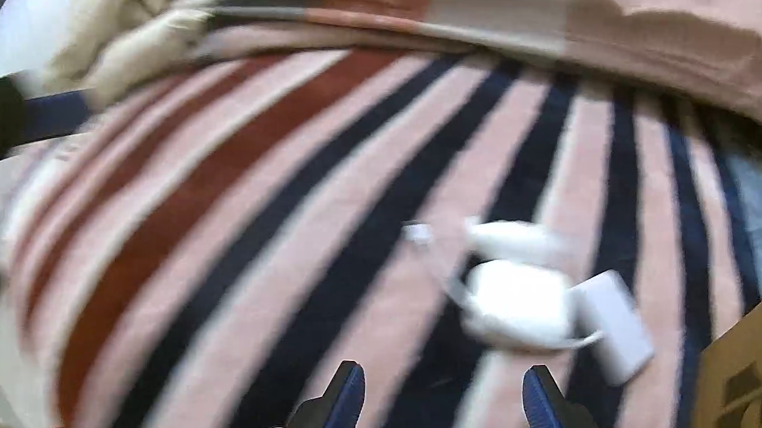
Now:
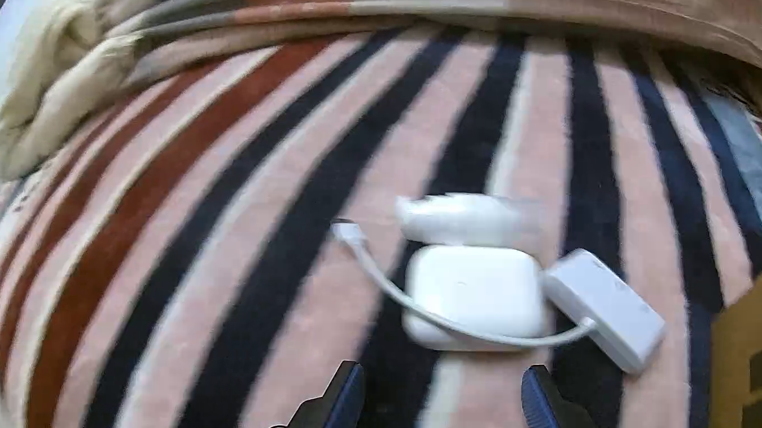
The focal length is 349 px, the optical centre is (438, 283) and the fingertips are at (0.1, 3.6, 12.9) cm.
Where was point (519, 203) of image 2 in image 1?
[559, 236]
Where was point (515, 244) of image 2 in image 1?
[553, 266]
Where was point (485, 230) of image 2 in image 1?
[531, 253]
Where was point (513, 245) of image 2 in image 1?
[552, 266]
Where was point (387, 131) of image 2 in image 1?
[454, 155]
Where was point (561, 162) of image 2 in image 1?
[597, 204]
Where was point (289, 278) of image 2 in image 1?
[367, 266]
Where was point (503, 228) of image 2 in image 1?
[545, 254]
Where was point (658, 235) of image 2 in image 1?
[668, 274]
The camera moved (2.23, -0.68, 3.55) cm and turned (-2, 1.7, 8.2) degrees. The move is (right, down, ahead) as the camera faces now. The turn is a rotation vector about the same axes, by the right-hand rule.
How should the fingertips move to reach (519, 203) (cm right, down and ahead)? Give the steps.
Same point in image 1: (559, 236)
Lens distortion: too large to triangulate
Depth ~ 14.6 cm
Right of the camera = (x - centre x) * depth / focal length = (519 - 438) * 14.6 / 349 = 3.4 cm
Down from the camera = (y - centre y) * depth / focal length = (203 - 283) * 14.6 / 349 = -3.3 cm
From the fingertips = (right, down, depth) - fingertips = (3.4, -3.3, 14.6) - (0.1, 3.6, 12.9) = (3.3, -6.9, 1.7) cm
Is that point where the fingertips would close? no
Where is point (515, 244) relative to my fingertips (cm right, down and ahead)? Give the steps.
Same point in image 1: (553, 266)
Lens distortion: too large to triangulate
Depth ~ 14.0 cm
Right of the camera = (x - centre x) * depth / focal length = (515 - 438) * 14.0 / 349 = 3.1 cm
Down from the camera = (y - centre y) * depth / focal length = (244 - 283) * 14.0 / 349 = -1.6 cm
From the fingertips = (right, down, depth) - fingertips = (3.1, -1.6, 14.0) - (0.1, 3.6, 12.9) = (3.0, -5.2, 1.1) cm
Is that point where the fingertips would close? no
